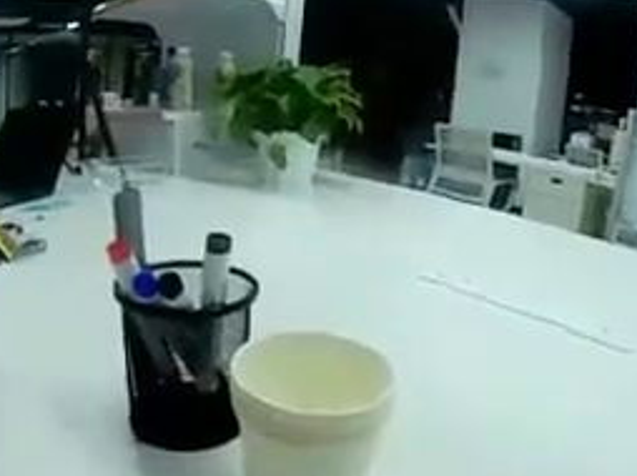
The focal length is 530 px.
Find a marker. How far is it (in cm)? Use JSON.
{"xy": [216, 259], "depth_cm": 27.4}
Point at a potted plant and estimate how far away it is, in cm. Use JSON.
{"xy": [289, 106], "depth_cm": 108.8}
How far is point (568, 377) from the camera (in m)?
0.444
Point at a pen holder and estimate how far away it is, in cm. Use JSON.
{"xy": [181, 346], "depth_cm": 28.5}
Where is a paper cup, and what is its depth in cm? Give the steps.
Position in the image: (312, 394)
Opposite edges: (242, 443), (377, 443)
Apparent size = 377 - 242 = 135 px
True size ≈ 5.8 cm
Depth = focal length * true size / apparent size = 530 * 5.8 / 135 = 22.8 cm
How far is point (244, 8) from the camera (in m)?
1.359
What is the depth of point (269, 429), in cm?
20.9
